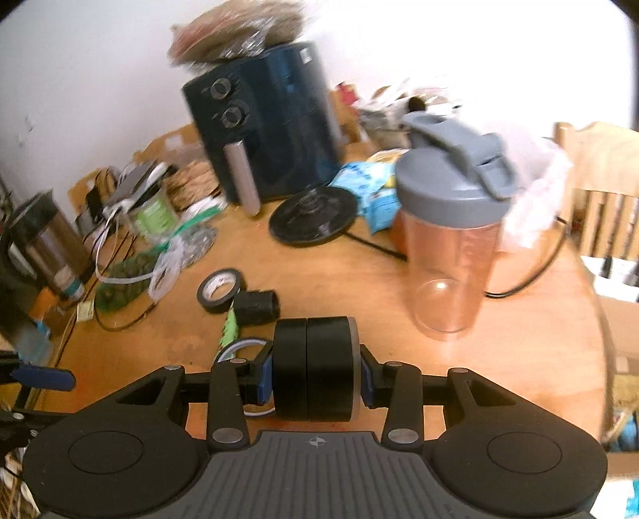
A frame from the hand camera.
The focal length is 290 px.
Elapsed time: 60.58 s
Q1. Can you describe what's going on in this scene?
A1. A cluttered round wooden table stands against a white wall, with a dark air fryer, a capped plastic bottle, a black lid, rolls of tape, cables and various bags on it. In the foreground, a black gripper is holding a black cylindrical object. Wooden chairs are partly visible around the table.

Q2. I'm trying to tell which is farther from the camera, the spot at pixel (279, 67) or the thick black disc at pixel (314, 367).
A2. The spot at pixel (279, 67) is the more distant one.

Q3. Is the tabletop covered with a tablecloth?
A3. No, it's bare wood.

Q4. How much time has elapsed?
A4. The elapsed time is 60.58 s.

